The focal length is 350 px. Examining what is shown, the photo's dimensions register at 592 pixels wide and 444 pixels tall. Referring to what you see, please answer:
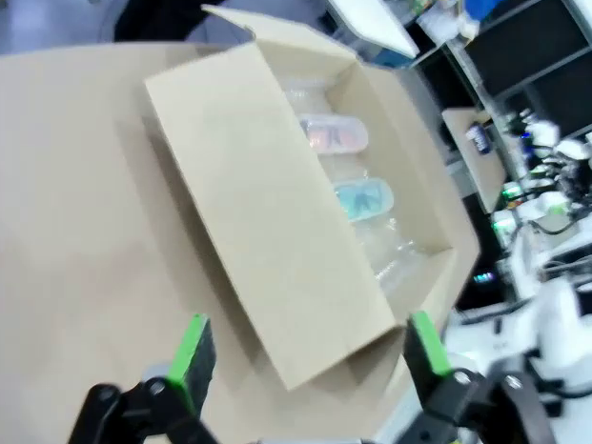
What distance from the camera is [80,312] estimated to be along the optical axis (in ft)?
0.759

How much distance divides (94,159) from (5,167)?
0.294ft

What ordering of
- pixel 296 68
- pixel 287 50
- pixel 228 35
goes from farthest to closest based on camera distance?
pixel 228 35 > pixel 296 68 > pixel 287 50

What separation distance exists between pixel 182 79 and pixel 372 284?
0.928 feet

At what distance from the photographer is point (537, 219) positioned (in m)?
1.784

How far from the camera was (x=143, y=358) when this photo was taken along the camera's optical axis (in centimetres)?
25.3

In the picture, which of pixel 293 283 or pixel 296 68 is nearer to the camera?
pixel 293 283

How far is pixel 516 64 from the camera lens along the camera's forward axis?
11.117 ft

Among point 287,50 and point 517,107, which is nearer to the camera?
point 287,50

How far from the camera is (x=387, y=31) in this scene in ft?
3.956

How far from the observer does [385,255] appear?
53.4 centimetres

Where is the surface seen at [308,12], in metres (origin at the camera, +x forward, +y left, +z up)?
(2.246, -0.093, 1.556)

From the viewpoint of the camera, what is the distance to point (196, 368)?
0.110 metres

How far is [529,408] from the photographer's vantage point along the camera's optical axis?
7.1cm

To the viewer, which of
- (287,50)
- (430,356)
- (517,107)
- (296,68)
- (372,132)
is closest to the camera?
(430,356)

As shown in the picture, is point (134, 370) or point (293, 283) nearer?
point (134, 370)

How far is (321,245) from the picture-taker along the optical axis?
32.7 cm

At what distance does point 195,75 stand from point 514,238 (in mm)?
2104

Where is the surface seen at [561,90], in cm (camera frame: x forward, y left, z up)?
(312.2, -325.5, 163.7)

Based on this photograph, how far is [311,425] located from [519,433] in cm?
32.1

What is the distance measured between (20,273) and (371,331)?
1.054ft

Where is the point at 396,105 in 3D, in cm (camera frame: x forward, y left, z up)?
(83.3, -25.8, 30.2)

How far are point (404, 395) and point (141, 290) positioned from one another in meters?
0.411
